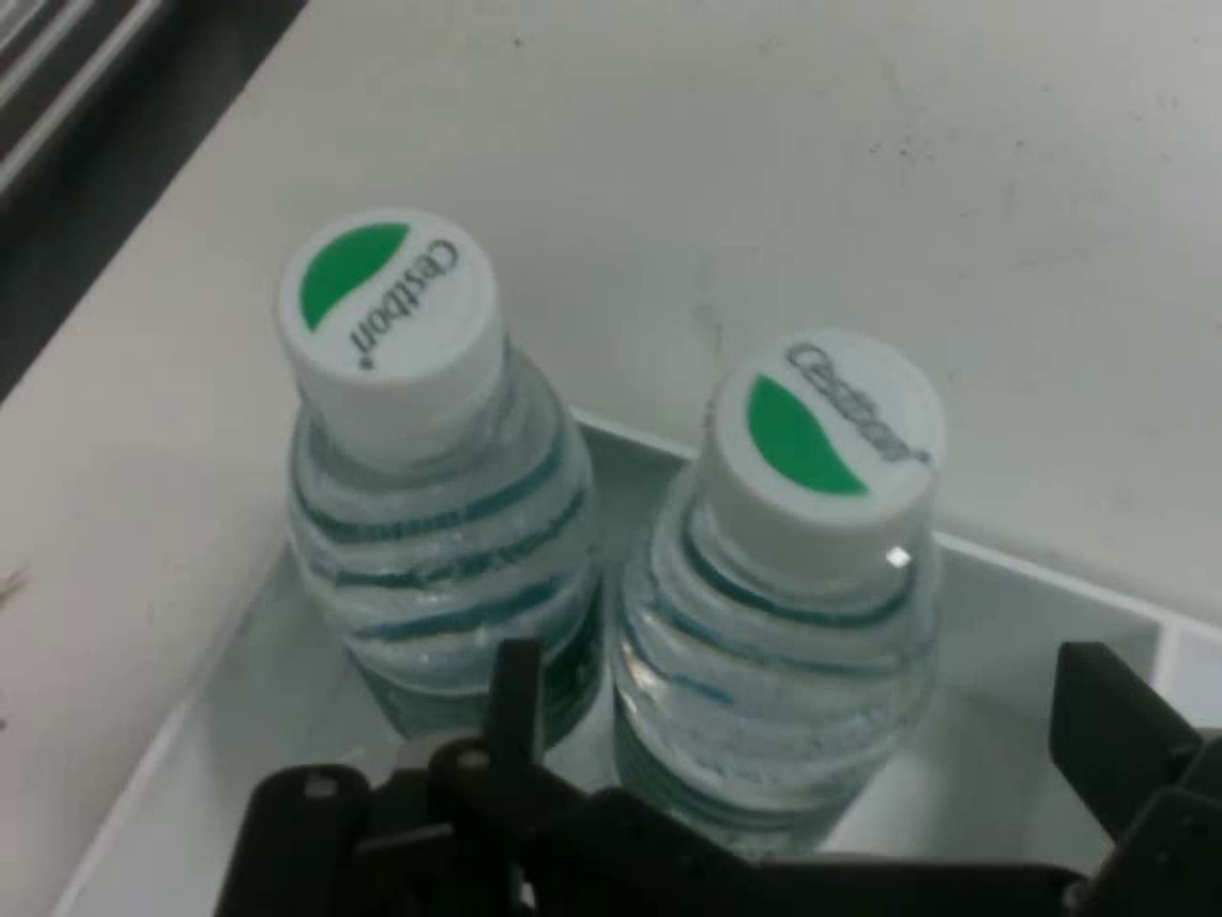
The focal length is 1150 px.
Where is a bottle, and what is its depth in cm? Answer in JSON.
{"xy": [778, 616], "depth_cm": 17.5}
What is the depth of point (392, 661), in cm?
21.9
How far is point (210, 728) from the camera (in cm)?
25.2
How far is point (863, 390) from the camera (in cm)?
15.3
